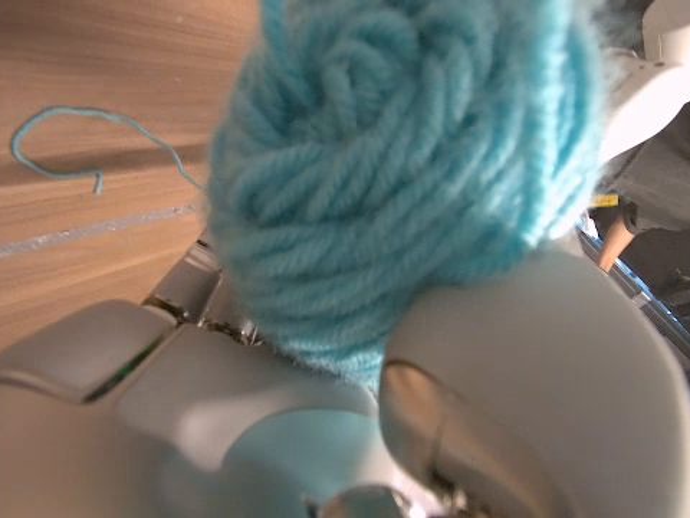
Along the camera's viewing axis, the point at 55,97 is 10 inches out.
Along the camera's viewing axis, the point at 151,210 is 16 inches out.
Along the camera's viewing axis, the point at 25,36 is 8 inches out.
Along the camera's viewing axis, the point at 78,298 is 17 inches out.
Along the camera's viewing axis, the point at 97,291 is 18 inches out.
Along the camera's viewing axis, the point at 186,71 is 12 inches out.
